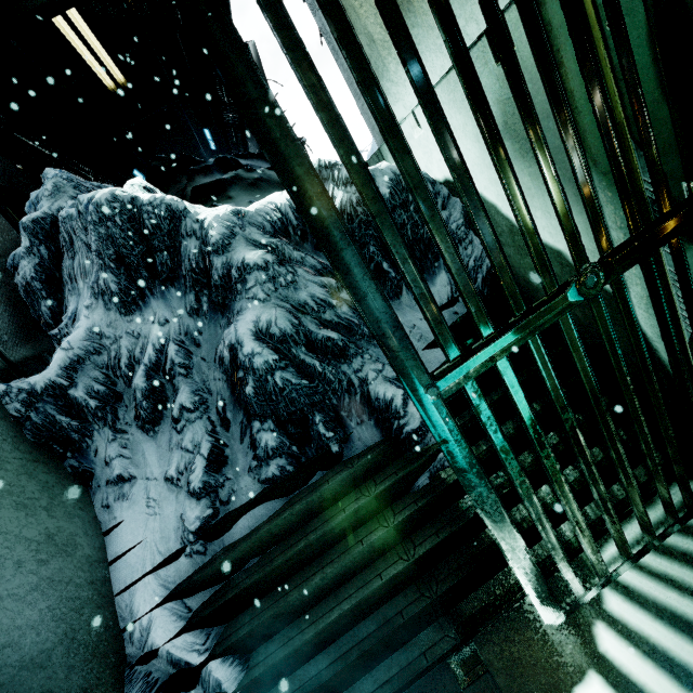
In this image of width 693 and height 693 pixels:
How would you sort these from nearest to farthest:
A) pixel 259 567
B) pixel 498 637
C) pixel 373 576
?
pixel 498 637
pixel 373 576
pixel 259 567

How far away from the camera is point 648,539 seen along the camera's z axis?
1.73 m

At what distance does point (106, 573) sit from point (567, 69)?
12.8 ft

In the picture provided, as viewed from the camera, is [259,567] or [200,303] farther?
[200,303]

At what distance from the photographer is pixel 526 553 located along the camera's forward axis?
1.56 meters

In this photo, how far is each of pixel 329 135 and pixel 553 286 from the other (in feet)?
3.18

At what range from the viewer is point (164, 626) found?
218 centimetres

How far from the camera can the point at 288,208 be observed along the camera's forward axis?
2.57 metres

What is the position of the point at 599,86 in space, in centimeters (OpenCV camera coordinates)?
(87, -90, 120)

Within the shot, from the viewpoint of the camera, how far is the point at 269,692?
6.59 ft

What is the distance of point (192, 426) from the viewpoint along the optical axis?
8.21ft

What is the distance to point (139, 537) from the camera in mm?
2447

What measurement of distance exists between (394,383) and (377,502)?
80 cm

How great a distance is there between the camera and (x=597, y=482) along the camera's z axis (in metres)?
1.57

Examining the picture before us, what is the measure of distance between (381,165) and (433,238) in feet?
5.55

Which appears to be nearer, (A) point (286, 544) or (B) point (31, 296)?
(A) point (286, 544)

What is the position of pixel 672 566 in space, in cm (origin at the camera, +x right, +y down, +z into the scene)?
(159, 108, 169)

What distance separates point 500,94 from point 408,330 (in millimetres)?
1515

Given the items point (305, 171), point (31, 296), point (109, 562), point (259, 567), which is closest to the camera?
point (305, 171)

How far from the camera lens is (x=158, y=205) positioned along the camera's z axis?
2.43 m

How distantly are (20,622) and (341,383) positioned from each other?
6.90 feet

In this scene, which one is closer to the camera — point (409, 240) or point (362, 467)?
point (362, 467)

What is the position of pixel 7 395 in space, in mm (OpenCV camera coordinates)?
(-2375, 345, 2424)
